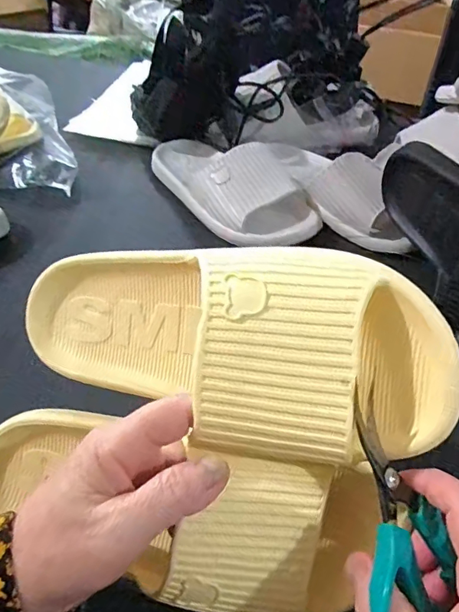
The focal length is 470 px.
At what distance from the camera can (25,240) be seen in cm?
53.8

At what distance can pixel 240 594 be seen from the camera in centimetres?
22.7

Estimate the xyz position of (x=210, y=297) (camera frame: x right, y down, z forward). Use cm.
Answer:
(-0.8, -0.3, 21.9)

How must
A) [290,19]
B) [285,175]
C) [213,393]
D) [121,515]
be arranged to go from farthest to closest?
[290,19], [285,175], [213,393], [121,515]

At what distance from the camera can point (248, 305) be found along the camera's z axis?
21.8cm

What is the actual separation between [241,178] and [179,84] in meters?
0.189

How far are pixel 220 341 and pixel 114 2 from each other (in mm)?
2389

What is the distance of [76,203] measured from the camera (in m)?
0.616

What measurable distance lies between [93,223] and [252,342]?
42.0 centimetres

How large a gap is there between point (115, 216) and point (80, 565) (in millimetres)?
474

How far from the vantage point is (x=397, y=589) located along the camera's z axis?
0.630ft

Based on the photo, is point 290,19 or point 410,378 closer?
point 410,378

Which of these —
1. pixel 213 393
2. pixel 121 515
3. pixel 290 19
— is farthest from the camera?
pixel 290 19

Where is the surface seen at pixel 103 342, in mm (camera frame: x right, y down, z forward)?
(-77, 23, 294)

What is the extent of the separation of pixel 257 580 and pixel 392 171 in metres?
0.428

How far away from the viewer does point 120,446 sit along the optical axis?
0.204m

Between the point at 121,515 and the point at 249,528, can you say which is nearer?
the point at 121,515

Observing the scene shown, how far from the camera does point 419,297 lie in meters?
0.225

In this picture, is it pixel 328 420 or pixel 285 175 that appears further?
pixel 285 175

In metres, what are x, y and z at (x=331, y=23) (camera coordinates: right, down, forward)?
(0.178, -0.478, 0.846)

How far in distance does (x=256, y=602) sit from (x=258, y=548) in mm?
32

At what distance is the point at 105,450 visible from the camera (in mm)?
201

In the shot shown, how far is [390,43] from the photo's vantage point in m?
1.163
